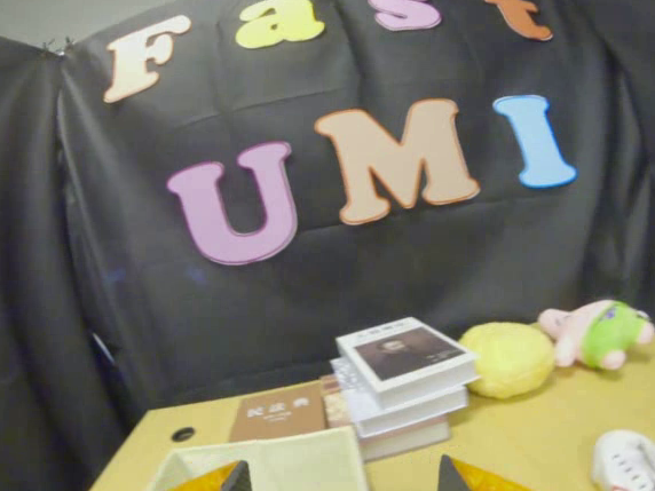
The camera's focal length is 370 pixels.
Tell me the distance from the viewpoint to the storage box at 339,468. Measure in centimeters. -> 30.7 cm
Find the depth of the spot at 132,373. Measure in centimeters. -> 95.4 cm
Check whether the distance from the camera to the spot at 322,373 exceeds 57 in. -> no
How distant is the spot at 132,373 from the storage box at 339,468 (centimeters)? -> 89.9 cm
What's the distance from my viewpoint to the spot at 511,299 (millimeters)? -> 976 mm
